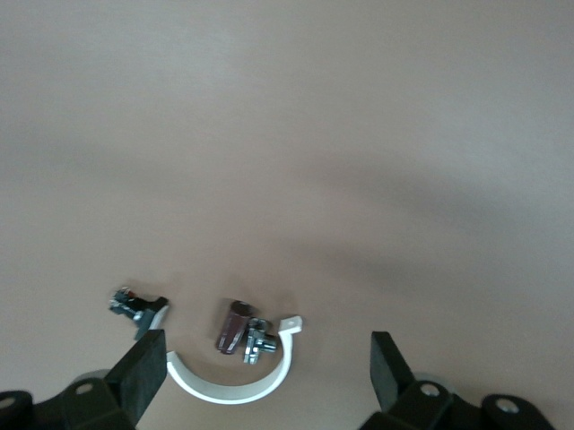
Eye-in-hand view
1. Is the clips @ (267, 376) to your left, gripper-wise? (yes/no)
Yes.
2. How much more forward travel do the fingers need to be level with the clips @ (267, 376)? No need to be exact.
Around 28 cm to go.
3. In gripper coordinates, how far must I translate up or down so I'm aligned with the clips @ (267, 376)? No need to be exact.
The gripper should go 17 cm down.
